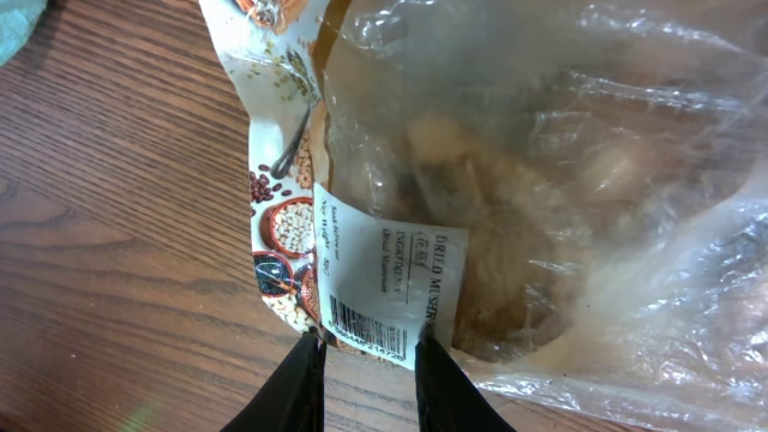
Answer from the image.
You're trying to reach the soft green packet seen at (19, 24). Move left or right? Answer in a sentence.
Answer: Relative to my fingers, the soft green packet seen at (19, 24) is on my left.
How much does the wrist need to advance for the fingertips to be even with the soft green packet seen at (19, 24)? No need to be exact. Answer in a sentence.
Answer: To be level with the soft green packet seen at (19, 24), the gripper must still advance 6 centimeters.
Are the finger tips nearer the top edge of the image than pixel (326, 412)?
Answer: Yes.
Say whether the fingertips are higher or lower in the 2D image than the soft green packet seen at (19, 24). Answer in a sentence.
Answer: In the 2D image, the fingertips appear lower than the soft green packet seen at (19, 24).
